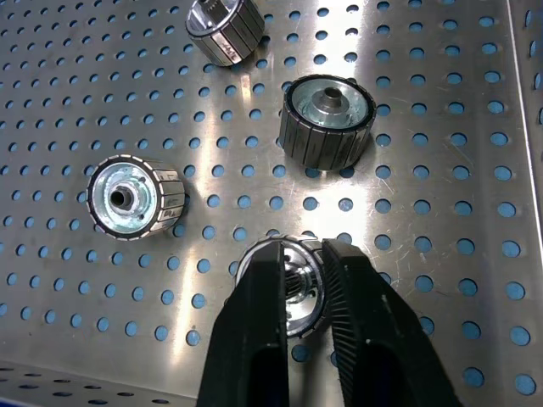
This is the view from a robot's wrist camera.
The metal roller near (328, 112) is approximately 3.4 cm in width.
